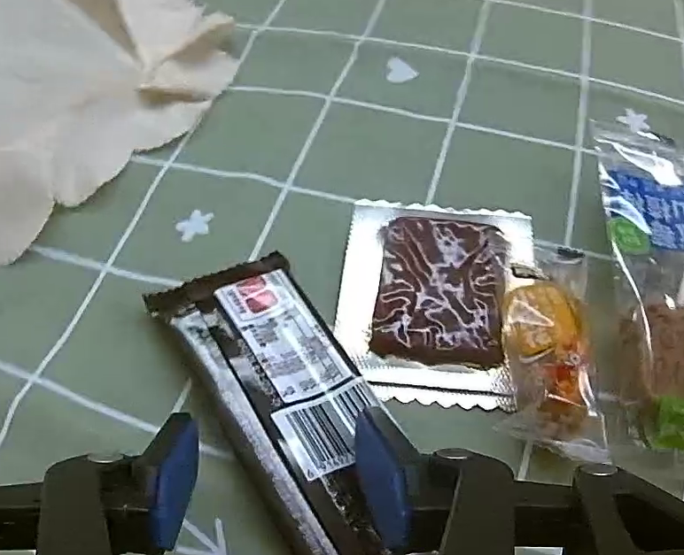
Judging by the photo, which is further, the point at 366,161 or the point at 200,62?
the point at 200,62

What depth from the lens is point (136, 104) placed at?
26.2 centimetres

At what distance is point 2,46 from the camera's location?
226 mm

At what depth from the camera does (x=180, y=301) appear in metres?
0.20

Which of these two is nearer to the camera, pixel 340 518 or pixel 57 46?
pixel 340 518

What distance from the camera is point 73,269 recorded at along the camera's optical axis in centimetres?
22.0

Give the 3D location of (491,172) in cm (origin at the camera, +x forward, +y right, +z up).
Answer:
(23.2, 5.4, 3.7)

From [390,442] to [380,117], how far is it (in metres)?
0.16

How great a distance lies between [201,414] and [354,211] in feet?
0.28

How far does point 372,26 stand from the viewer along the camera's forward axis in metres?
0.29

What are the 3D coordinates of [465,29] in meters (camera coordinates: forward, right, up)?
(0.284, 0.058, 0.112)

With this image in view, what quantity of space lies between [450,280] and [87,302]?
12.0 centimetres

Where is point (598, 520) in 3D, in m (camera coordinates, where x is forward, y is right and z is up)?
(0.080, 0.035, -0.032)

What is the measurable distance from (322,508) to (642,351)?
9.8 centimetres

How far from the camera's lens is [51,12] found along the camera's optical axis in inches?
9.37

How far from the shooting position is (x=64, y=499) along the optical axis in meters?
0.08

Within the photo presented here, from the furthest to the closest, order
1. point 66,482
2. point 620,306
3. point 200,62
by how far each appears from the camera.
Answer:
point 200,62 > point 620,306 > point 66,482

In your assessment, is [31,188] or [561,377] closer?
[561,377]

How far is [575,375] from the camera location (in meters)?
0.17

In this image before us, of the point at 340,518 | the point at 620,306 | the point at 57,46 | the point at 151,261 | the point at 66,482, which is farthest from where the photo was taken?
the point at 57,46

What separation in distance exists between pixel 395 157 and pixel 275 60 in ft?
0.27

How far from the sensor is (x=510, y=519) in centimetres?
8.4
